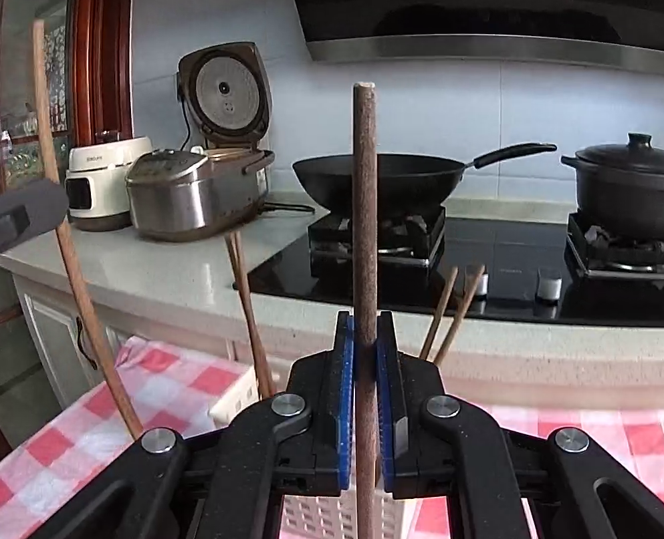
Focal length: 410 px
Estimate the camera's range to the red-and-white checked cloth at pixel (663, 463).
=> 305 millimeters.
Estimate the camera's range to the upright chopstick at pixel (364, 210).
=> 100 millimeters.
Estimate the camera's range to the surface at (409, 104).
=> 910 millimeters.
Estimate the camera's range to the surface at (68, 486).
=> 344 millimeters.
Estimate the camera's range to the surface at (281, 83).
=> 1005 millimeters.
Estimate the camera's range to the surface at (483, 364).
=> 423 millimeters.
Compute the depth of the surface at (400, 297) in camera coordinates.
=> 555 millimeters.
